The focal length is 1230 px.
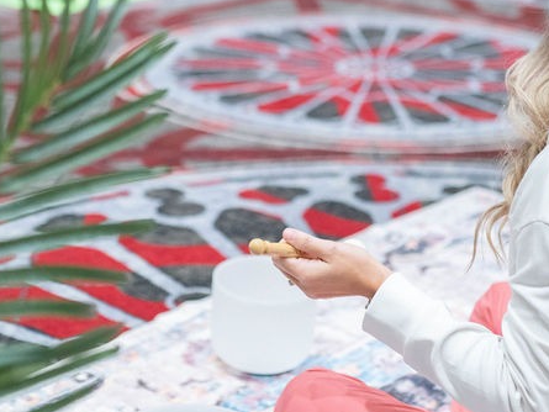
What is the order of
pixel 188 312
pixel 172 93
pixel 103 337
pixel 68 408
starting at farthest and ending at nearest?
pixel 172 93 → pixel 188 312 → pixel 68 408 → pixel 103 337

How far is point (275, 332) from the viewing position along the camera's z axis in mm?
1851

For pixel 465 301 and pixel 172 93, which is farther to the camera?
pixel 172 93

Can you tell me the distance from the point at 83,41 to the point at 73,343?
204 millimetres

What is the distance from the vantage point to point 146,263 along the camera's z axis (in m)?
2.35

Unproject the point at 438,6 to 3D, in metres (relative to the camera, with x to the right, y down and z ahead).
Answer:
(0.59, -0.72, 4.45)

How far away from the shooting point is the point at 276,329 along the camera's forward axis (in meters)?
1.85

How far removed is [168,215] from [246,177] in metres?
0.28

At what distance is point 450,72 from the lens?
3658 millimetres

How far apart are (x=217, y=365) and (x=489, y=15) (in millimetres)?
2685

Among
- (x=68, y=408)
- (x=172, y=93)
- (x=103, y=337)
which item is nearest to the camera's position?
(x=103, y=337)

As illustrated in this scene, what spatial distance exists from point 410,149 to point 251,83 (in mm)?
659

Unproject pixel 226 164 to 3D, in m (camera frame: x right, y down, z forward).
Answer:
(-0.11, -0.10, 2.87)

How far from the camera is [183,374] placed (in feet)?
6.25

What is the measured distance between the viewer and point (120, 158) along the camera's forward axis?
2.91 metres

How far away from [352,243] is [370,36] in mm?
2720

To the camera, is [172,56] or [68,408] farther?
[172,56]

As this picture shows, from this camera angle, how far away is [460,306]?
2.15 metres

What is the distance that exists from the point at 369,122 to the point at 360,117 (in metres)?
0.04

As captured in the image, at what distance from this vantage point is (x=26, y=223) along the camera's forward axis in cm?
251

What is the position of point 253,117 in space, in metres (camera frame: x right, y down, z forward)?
(-0.05, -0.23, 3.18)

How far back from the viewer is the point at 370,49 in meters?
3.89
